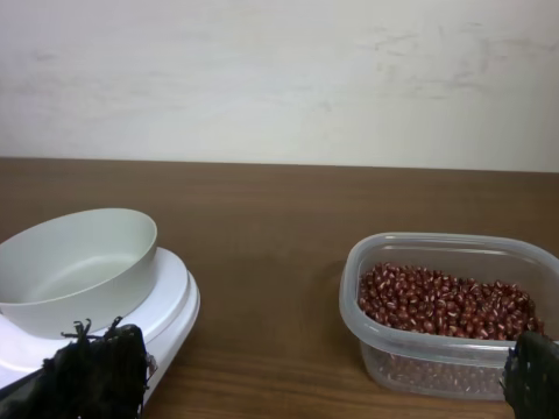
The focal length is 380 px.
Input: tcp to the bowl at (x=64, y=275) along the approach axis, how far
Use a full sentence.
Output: The axial distance from the jaws to the bowl at (x=64, y=275) is 7.8 inches.
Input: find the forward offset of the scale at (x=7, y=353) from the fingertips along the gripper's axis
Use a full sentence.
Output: To be level with the scale at (x=7, y=353), the gripper must still advance 4.9 inches.
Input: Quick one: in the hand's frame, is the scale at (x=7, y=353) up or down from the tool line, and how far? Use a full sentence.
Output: To bring the jaws onto the scale at (x=7, y=353) vertically in the wrist view, the gripper should travel 5.1 inches down.
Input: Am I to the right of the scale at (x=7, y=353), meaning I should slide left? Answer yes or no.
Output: Yes.
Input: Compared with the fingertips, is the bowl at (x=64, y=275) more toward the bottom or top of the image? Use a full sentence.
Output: The bowl at (x=64, y=275) is nearer the top of the image than the fingertips.
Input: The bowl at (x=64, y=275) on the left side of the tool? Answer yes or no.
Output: Yes.
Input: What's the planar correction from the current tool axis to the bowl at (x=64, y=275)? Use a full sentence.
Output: The alignment correction needed for the bowl at (x=64, y=275) in gripper coordinates is 9.2 inches left and 4.5 inches down.
